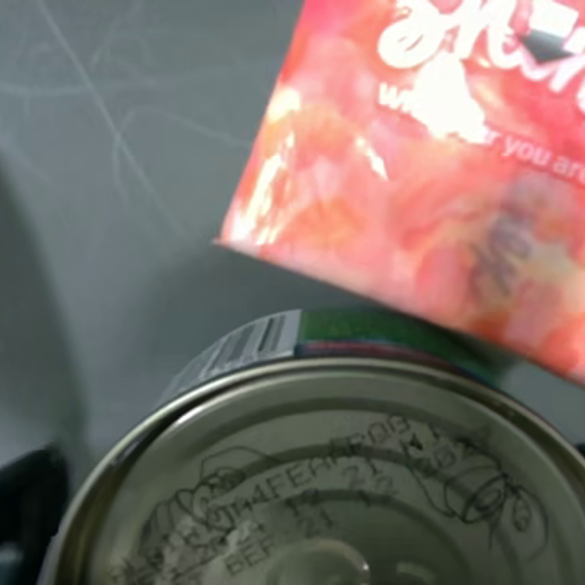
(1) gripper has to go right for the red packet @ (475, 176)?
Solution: yep
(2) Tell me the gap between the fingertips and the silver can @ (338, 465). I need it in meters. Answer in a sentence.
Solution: Right now, the silver can @ (338, 465) is 0.033 m from the gripper tips.
